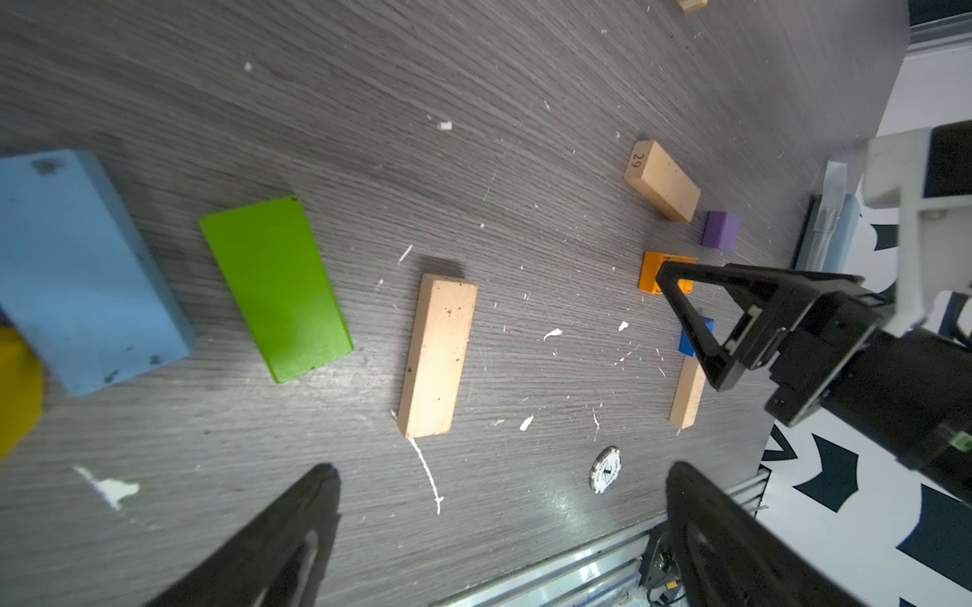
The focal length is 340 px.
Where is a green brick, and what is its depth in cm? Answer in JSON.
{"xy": [261, 241], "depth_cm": 11.5}
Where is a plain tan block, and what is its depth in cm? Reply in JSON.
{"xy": [447, 296], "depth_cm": 16.0}
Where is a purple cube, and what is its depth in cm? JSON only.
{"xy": [724, 222], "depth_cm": 29.1}
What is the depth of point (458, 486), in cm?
20.8
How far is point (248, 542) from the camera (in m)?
0.07
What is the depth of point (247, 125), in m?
0.12
